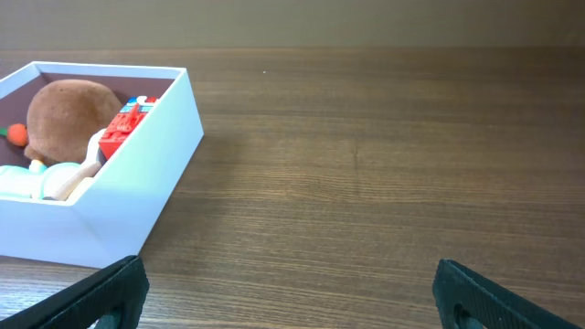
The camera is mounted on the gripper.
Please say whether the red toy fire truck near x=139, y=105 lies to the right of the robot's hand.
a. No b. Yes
a. No

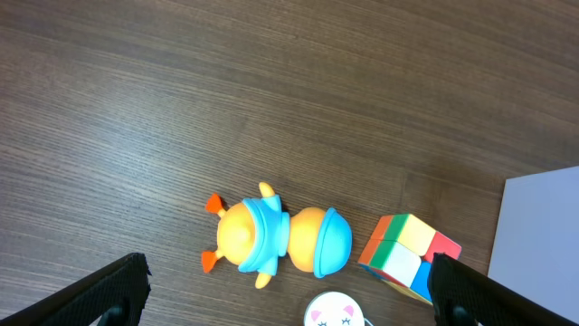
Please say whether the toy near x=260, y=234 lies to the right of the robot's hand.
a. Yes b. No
b. No

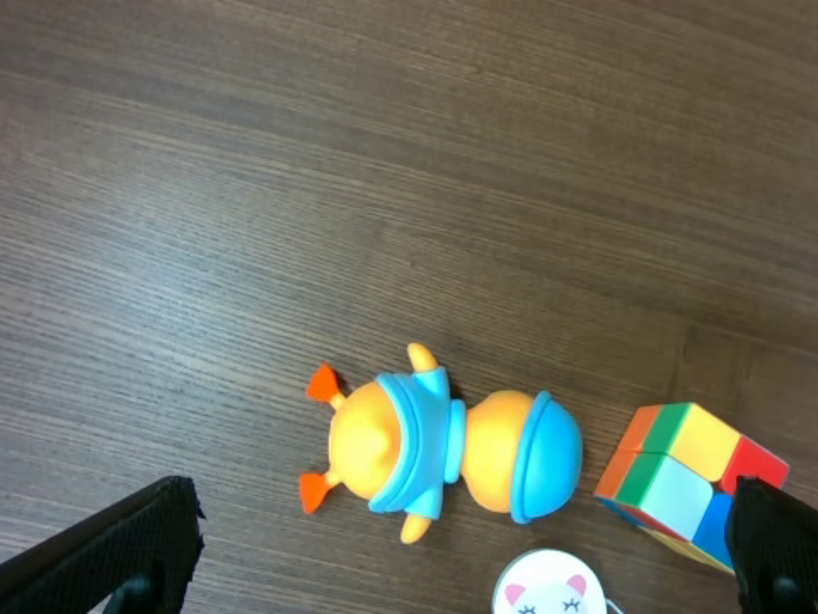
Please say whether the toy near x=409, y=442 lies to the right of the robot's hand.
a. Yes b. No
b. No

